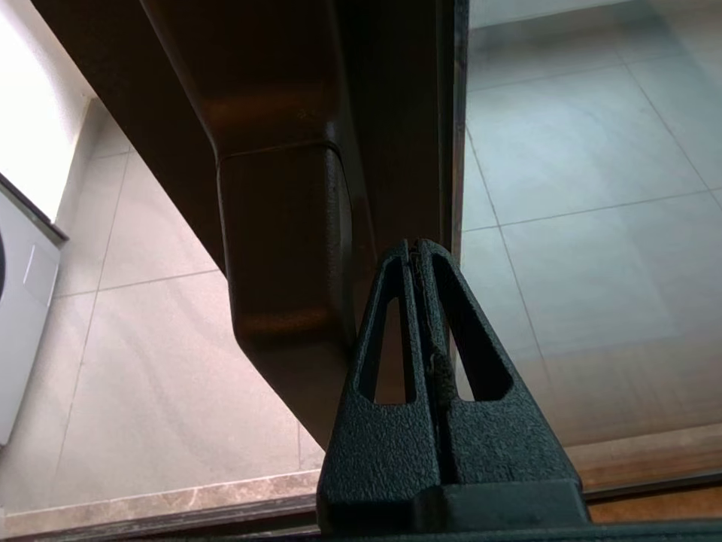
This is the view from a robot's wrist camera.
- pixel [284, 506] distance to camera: 1.05 meters
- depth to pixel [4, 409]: 1.22 meters
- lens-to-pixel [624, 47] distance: 1.56 meters
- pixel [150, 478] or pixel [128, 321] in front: Pixel [150, 478]
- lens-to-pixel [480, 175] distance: 1.40 meters
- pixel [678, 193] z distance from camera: 1.31 meters
